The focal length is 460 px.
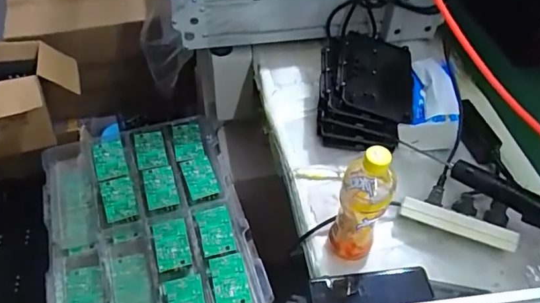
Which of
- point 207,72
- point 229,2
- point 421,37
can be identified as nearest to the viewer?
point 229,2

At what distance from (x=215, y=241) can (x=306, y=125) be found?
274 millimetres

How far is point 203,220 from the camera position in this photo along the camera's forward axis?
0.89 meters

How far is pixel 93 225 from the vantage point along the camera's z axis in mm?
910

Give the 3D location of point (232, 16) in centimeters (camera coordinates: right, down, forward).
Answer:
(-7.1, -25.9, 88.4)

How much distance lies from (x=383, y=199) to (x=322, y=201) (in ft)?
0.64

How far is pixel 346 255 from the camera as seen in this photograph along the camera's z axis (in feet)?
2.17

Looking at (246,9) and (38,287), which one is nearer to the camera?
(246,9)

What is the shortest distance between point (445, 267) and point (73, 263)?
0.65 metres

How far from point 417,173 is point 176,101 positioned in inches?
31.41

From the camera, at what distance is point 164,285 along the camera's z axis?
820 mm

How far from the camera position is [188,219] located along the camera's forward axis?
2.922ft

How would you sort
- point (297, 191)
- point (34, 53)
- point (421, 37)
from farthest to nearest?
point (34, 53) > point (421, 37) > point (297, 191)

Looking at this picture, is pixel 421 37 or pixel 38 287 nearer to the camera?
pixel 421 37

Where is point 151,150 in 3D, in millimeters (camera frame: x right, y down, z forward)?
(-256, -3, 998)

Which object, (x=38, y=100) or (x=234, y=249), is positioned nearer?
(x=234, y=249)

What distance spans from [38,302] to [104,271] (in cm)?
49.7

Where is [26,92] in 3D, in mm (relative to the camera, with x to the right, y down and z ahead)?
(-549, -133, 1042)

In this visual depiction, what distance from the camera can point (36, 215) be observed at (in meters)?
1.29

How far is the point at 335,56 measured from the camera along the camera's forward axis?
0.81 meters

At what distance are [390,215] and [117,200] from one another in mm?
520

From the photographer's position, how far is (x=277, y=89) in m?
0.91

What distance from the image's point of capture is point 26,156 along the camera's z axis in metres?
1.21
